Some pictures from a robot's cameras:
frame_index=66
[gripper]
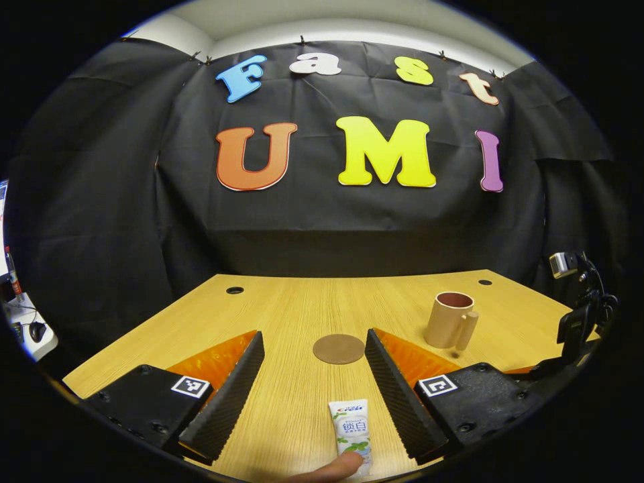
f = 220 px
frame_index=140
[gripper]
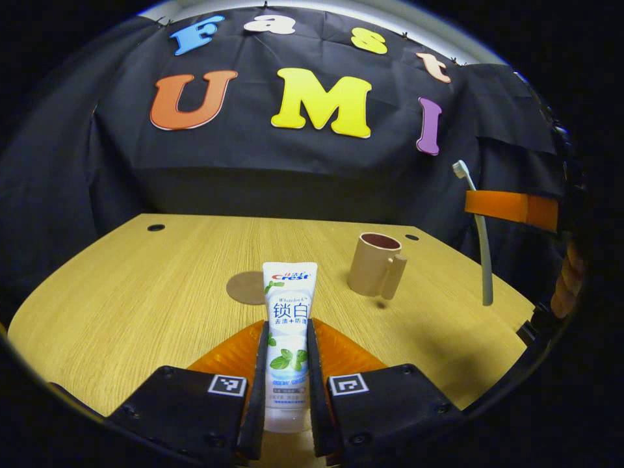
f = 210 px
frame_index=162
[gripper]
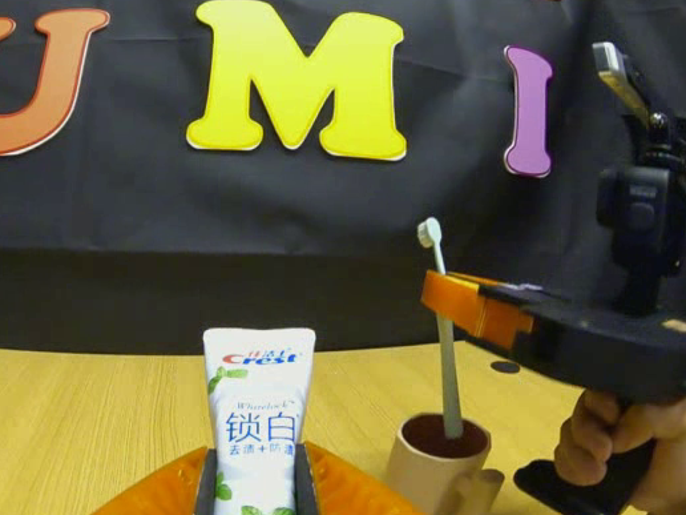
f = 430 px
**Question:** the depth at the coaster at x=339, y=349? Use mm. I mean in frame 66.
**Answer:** 315 mm

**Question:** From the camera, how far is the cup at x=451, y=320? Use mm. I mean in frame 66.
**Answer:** 269 mm

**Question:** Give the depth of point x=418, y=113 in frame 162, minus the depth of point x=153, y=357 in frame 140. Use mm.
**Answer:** 528 mm

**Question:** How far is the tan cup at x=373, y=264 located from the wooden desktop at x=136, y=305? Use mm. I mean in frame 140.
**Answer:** 347 mm

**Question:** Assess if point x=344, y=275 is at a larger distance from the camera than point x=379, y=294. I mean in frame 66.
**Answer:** yep

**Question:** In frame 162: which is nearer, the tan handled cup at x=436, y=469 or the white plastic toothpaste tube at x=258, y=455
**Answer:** the white plastic toothpaste tube

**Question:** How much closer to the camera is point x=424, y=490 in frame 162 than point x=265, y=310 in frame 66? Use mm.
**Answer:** 213 mm

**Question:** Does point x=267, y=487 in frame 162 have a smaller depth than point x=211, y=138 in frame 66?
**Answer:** yep

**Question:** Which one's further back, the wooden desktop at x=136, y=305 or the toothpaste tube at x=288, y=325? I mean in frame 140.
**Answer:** the wooden desktop

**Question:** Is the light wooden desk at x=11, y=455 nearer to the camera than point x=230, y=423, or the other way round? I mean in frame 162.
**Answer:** point x=230, y=423

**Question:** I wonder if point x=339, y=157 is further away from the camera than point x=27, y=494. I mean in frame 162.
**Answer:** yep

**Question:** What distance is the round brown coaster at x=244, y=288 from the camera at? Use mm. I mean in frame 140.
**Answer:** 289 mm

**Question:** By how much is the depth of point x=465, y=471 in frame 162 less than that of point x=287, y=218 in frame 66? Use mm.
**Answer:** 431 mm

